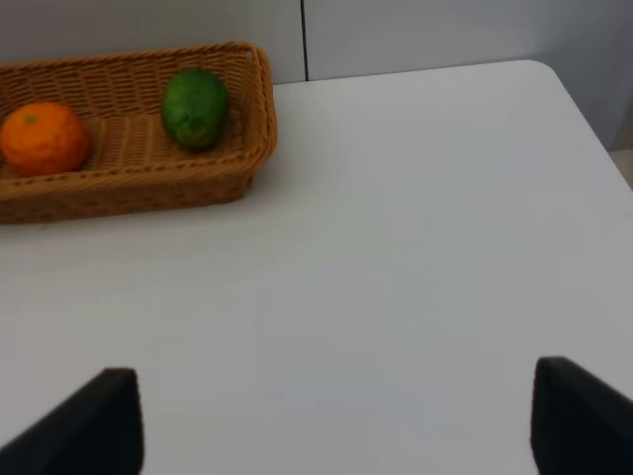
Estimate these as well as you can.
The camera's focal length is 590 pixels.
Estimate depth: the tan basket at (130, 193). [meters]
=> around 0.473 meters
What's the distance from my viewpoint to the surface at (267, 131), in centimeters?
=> around 47.8 centimeters
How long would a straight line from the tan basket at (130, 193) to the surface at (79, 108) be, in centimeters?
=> around 14.9 centimeters
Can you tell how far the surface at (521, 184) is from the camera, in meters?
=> around 0.495 meters
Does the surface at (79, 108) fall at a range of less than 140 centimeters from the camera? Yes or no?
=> yes
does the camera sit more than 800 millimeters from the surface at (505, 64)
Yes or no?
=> no
